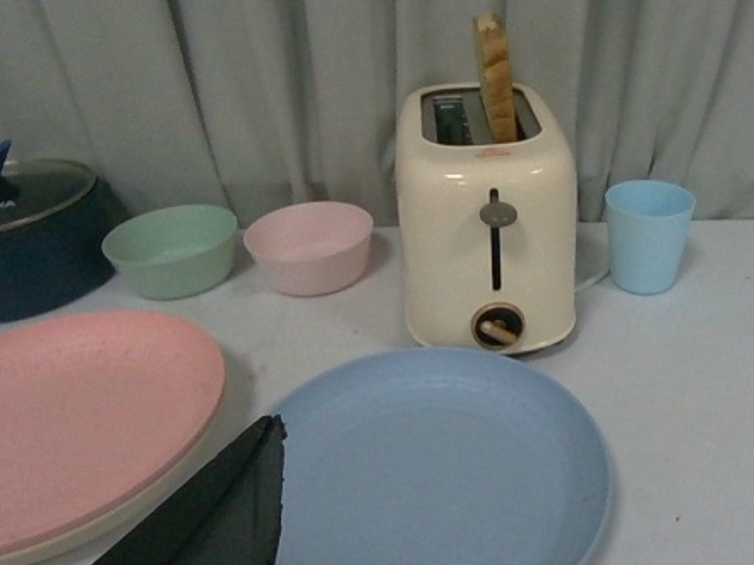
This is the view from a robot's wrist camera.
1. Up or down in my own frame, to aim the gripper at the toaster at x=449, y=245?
It's down.
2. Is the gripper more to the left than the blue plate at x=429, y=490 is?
no
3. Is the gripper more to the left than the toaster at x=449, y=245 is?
no
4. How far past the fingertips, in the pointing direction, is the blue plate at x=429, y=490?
21.5 cm in the pointing direction.
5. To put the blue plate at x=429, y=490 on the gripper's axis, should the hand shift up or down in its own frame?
You'd move down.
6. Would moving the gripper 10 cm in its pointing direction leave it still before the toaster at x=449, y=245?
yes
